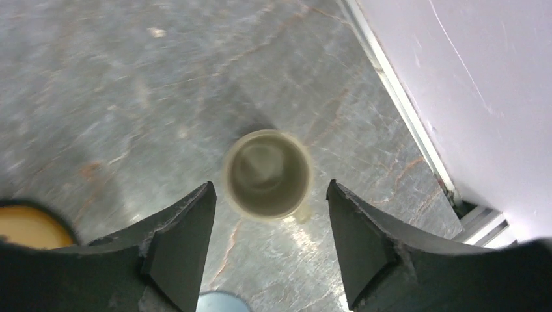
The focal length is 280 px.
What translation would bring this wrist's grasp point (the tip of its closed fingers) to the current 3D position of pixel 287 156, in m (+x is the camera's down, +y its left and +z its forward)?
(-0.017, -0.013, 0.095)

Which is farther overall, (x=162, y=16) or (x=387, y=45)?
(x=387, y=45)

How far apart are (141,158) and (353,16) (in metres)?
0.228

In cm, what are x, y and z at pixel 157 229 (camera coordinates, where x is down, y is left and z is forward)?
(2.2, 3.6, 8.5)

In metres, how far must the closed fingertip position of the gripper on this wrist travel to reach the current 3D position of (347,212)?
0.048

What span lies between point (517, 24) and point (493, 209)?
0.217 meters

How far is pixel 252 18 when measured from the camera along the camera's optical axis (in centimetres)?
24.0

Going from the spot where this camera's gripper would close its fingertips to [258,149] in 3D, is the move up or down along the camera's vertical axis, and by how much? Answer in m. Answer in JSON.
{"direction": "up", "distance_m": 0.023}

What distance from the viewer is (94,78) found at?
0.222 meters

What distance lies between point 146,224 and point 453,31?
0.253 metres

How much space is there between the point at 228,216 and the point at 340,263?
14.5cm

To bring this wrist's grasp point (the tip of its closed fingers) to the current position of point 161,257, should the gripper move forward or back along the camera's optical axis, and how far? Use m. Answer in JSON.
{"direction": "back", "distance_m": 0.070}

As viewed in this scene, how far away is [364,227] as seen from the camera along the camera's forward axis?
0.092 m

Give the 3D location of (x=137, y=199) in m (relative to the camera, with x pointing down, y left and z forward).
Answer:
(0.036, 0.116, 0.237)

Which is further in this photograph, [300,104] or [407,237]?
[300,104]

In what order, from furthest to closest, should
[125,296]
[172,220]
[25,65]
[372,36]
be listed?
[372,36]
[25,65]
[172,220]
[125,296]

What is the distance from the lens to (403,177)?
0.282 metres

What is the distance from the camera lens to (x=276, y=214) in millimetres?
204

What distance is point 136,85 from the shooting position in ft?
0.749

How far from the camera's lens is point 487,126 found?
0.814 feet

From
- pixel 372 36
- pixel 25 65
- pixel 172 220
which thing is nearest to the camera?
pixel 172 220

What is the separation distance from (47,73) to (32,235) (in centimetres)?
12.7

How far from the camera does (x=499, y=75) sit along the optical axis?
210 millimetres

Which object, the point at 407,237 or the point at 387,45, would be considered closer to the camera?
the point at 407,237

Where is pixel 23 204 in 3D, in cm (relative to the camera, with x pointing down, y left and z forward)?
(3.8, 20.0, 22.1)

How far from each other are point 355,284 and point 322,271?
0.606ft

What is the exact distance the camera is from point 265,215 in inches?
8.04
